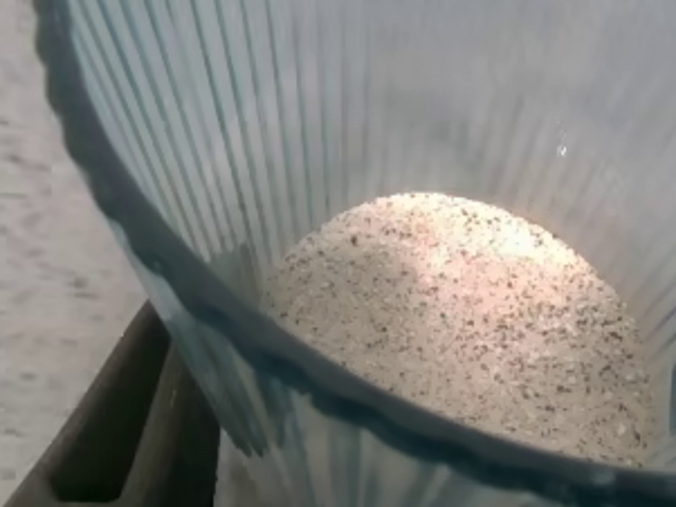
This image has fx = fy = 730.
Estimate depth: the spot at pixel 102,268. Measure in centimeters. Format: JSON -> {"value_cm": 18.0}
How far back from the lens is the spot at pixel 102,454, in centimeters? Format: JSON -> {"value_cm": 8.2}
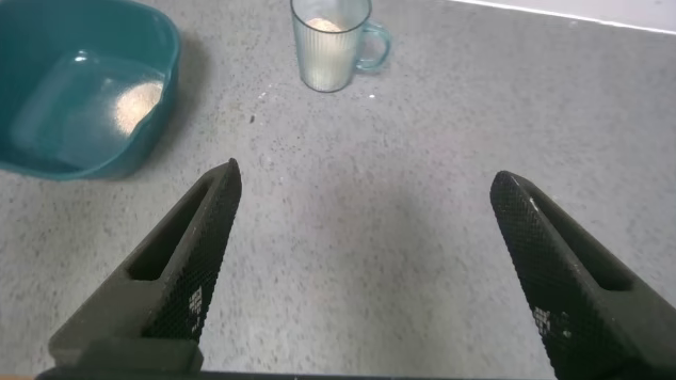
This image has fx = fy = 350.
Estimate depth: the spot at pixel 663,174. Measure in centimeters. Format: JSON -> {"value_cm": 44.3}
How far back from the lens is the spot at pixel 164,274, in centimeters? Format: JSON -> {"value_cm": 7.6}
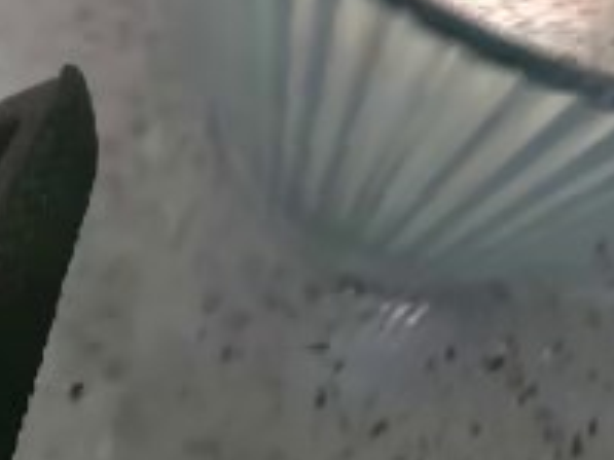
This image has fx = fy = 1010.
Estimate depth: the spot at pixel 606,334. Measure in centimeters. Format: JSON -> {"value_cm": 17.3}
How far back from the lens is the spot at pixel 612,260, in centimeters? Format: JSON -> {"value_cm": 17.7}
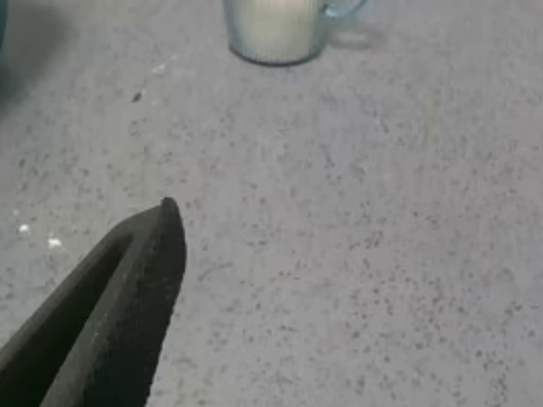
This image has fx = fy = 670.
Estimate depth: the spot at pixel 352,286. Measure in centimeters. Format: JSON -> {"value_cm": 34.3}
How far back from the lens is the spot at pixel 132,206, in centimeters? Format: JSON -> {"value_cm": 39.1}
